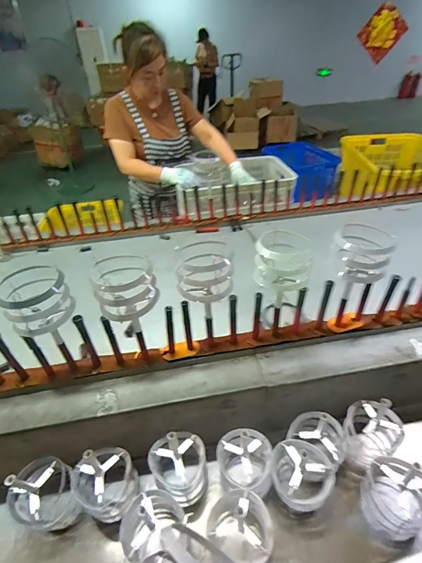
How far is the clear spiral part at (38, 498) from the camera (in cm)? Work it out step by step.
Edges: (33, 460), (52, 532)
Real span ≈ 14.7 cm
Apparent span = √((52 − 33)² + (532 − 460)²) = 74 px
Focal length ≈ 320 px
Depth = focal length × real span / apparent span = 320 × 14.7 / 74 = 63.6 cm
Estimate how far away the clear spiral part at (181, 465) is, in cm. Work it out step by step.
Edges: (183, 431), (183, 508)
Real span ≈ 16.4 cm
Apparent span = 508 − 431 = 77 px
Depth = focal length × real span / apparent span = 320 × 16.4 / 77 = 68.2 cm
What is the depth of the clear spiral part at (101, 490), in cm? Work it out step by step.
Edges: (108, 447), (108, 524)
Real span ≈ 16.0 cm
Apparent span = 524 − 447 = 77 px
Depth = focal length × real span / apparent span = 320 × 16.0 / 77 = 66.5 cm
